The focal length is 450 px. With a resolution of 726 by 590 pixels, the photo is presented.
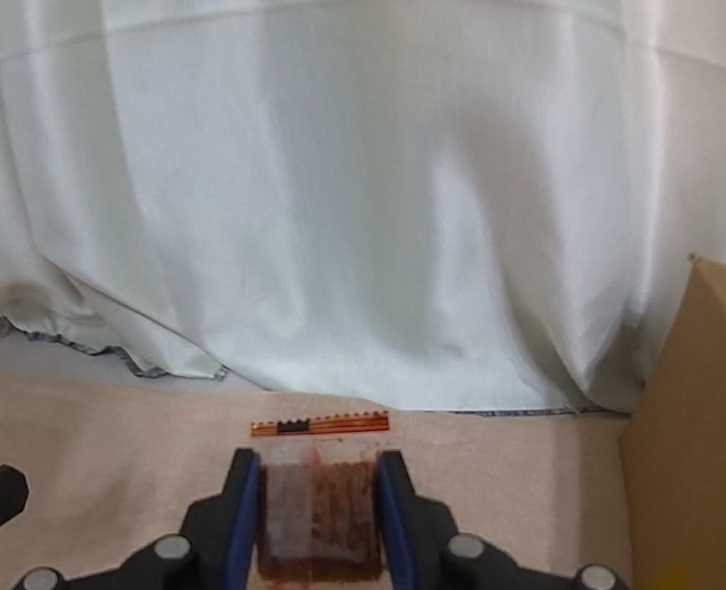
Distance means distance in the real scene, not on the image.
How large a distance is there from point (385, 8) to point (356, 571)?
0.843ft

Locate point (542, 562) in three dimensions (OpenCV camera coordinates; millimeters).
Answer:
(116, 159, 226)

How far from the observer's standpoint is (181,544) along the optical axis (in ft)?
0.230

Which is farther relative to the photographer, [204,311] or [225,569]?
[204,311]

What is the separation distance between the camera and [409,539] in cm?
7.9

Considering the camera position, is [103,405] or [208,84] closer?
[208,84]

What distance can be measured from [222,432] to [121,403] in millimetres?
106

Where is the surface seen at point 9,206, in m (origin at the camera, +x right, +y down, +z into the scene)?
(-0.283, -0.083, 0.280)

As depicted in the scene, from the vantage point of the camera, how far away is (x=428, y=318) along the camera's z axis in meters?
0.359

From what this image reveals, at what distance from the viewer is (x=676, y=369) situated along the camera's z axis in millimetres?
228

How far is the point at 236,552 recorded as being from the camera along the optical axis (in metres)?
0.074

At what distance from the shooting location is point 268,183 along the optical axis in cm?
31.4

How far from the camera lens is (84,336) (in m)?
0.418

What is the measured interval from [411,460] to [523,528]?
9.4 centimetres

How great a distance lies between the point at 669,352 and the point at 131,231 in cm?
38.8

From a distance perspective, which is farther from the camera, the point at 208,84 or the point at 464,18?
the point at 208,84

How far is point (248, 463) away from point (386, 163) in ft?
0.735

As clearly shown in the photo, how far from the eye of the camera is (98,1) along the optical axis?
209mm

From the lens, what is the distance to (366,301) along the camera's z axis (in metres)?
0.366

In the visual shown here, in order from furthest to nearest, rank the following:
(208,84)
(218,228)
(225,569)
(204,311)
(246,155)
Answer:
(204,311)
(218,228)
(246,155)
(208,84)
(225,569)

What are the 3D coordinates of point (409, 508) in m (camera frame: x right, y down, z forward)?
(0.011, 0.046, 0.089)

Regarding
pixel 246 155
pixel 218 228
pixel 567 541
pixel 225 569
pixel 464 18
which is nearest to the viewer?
pixel 225 569

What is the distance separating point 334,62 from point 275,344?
23.6 cm
